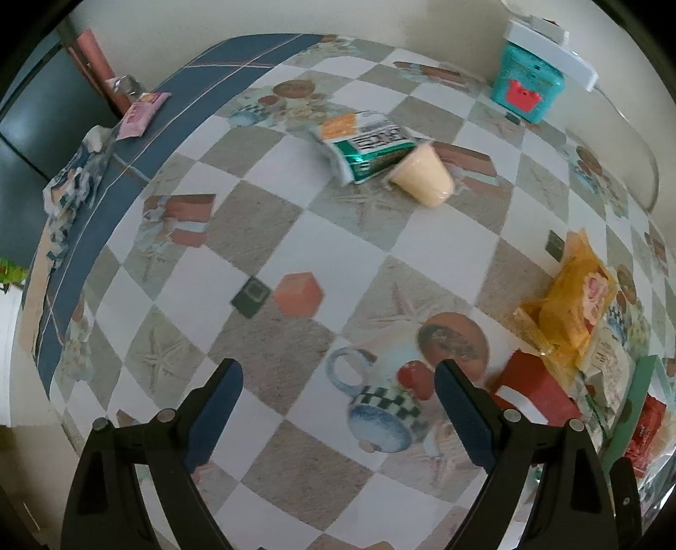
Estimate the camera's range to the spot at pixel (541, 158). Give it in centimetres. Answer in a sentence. By my estimate, the spot at pixel (541, 158) is 18.3cm from the camera.
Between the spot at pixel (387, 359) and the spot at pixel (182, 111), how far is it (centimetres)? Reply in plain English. Straight-line distance, the spot at pixel (182, 111) to the spot at pixel (387, 359): 37.2cm.
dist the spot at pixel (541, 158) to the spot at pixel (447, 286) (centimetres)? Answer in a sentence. From the spot at pixel (541, 158) to the spot at pixel (447, 286) it is 20.2cm.
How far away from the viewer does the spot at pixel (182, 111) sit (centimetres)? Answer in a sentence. Relative to the camera, the spot at pixel (182, 111) sits at a depth of 23.6cm.
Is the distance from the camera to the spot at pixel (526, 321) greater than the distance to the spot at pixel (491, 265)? no
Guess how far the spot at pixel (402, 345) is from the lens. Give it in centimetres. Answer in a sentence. The distance from the camera to the spot at pixel (402, 345) is 14.9cm.
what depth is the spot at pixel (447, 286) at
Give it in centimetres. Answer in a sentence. In camera coordinates, the spot at pixel (447, 286) has a depth of 15.6cm.
